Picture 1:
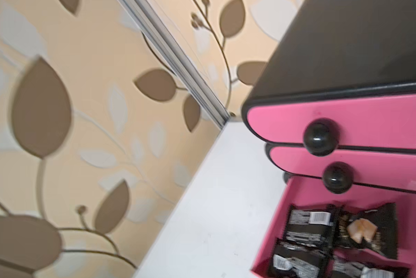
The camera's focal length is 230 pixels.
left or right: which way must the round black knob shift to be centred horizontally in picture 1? left
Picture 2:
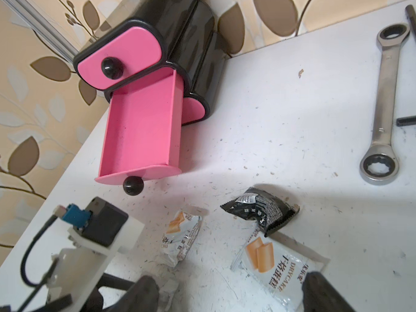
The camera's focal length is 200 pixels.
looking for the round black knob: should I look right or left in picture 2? left
